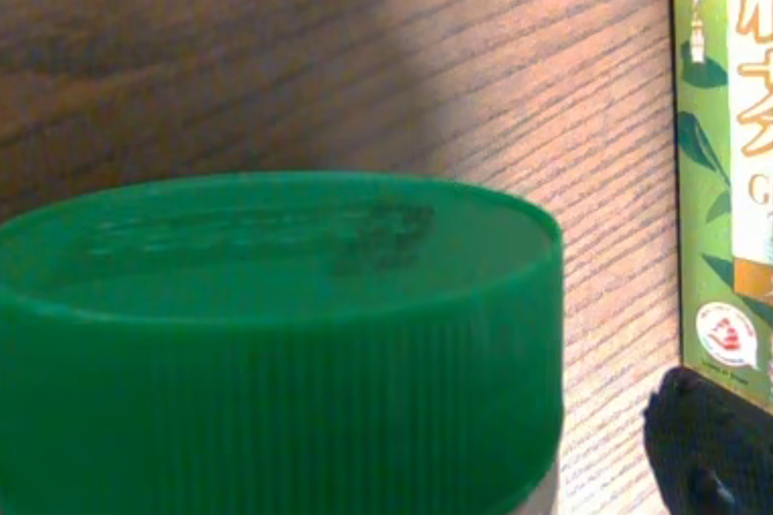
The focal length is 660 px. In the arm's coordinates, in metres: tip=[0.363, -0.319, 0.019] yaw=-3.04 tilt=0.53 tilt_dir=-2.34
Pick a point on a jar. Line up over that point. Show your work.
Jar: at (270, 335)
Where the gripper would land: (283, 342)
Error right in the picture ≈ -0.021 m
Error up in the picture ≈ 0.024 m
Picture right, in the arm's axes = (cos(yaw), sin(yaw)) = (cos(-3.04), sin(-3.04)) = (-0.995, -0.101)
Picture up, in the arm's axes = (-sin(yaw), cos(yaw)) = (0.101, -0.995)
Move = error right × picture right + error up × picture up = -0.021 × (-0.995, -0.101) + 0.024 × (0.101, -0.995) = (0.023, -0.022) m
Target = tip + move = (0.363, -0.319) + (0.023, -0.022) = (0.386, -0.341) m
Distance to move = √(0.023² + (-0.022)²) = 0.032 m
Lined up already (within 0.02 m)? 0.032 ≥ 0.02, so no
